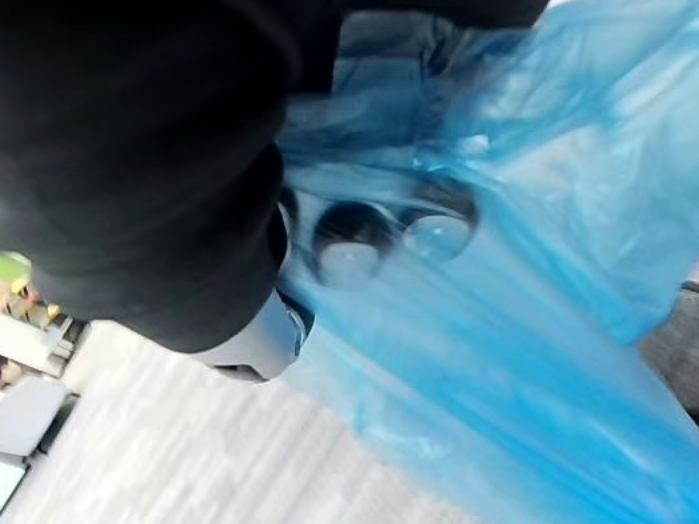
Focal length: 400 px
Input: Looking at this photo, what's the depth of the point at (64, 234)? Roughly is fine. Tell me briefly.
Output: Roughly 5 centimetres.
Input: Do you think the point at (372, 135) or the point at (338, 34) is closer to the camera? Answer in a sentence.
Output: The point at (338, 34) is the nearer one.
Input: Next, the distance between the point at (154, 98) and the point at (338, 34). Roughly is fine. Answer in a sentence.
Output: They're about 3 centimetres apart.
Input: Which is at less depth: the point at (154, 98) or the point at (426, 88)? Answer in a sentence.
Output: Pretty sure it's the point at (154, 98).
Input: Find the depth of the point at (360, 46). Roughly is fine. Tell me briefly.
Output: About 7 centimetres from the camera.
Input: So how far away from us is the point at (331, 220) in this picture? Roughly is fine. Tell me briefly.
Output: 9 centimetres, roughly.
